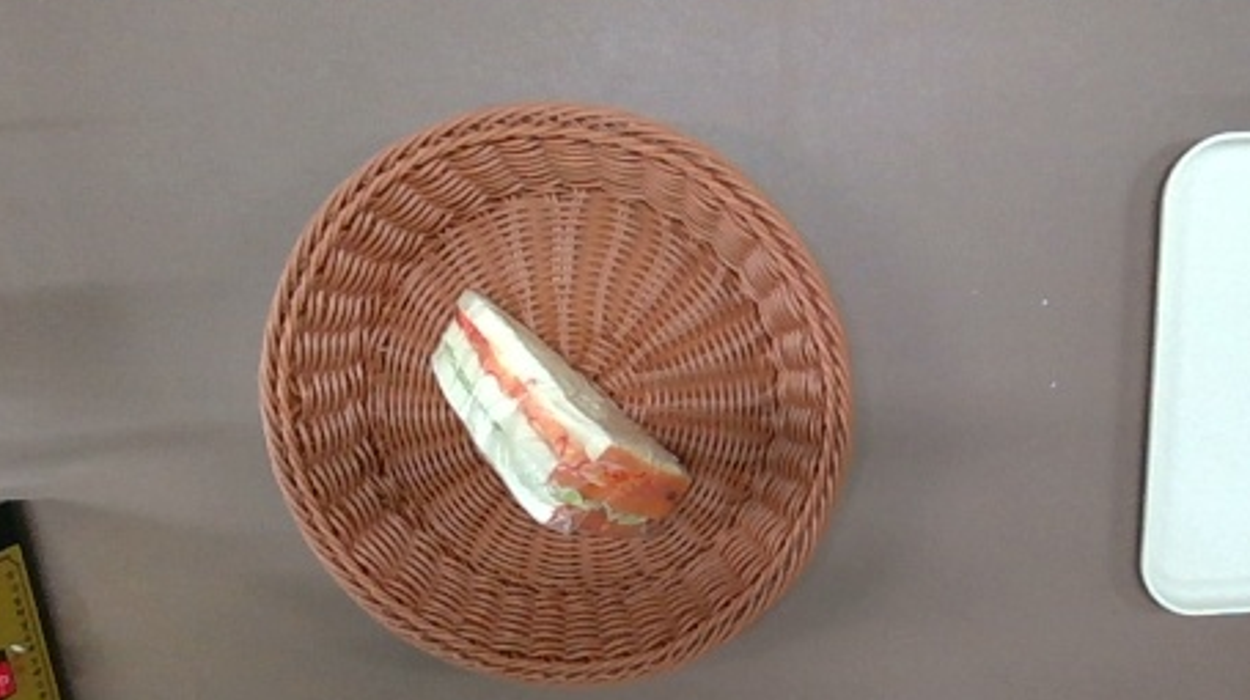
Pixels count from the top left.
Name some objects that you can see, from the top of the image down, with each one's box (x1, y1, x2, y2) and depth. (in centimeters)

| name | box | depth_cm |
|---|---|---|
| brown wicker basket | [261, 104, 852, 684] | 54.9 |
| wrapped sandwich | [431, 291, 690, 535] | 47.1 |

